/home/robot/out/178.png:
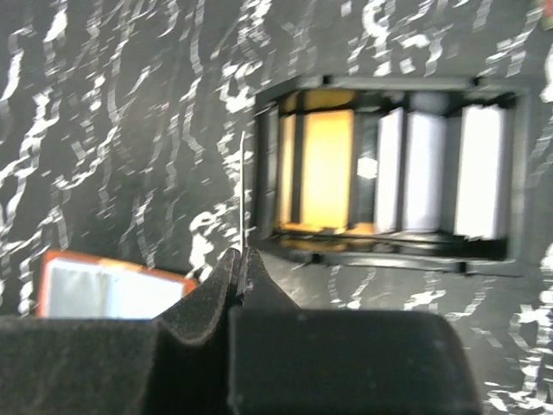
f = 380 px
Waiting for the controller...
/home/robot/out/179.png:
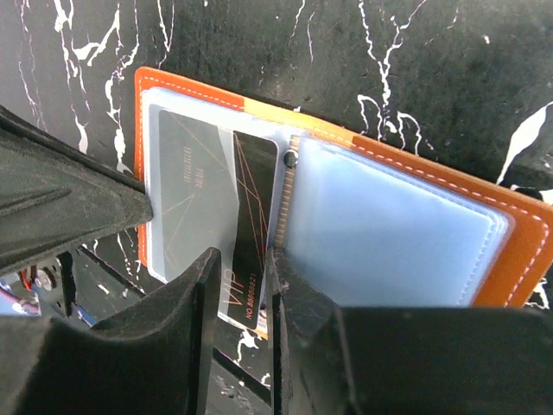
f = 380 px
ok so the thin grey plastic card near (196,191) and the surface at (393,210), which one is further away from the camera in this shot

The thin grey plastic card near (196,191).

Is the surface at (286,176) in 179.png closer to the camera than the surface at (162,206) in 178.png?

Yes.

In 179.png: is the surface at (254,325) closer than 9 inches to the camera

Yes.

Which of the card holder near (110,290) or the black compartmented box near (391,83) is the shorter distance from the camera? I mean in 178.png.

The black compartmented box.

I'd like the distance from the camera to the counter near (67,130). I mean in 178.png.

13.6 inches.

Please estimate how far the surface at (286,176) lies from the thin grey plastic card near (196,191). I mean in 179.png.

1.7 inches.

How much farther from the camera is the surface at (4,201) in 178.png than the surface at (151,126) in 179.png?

8.0 inches.

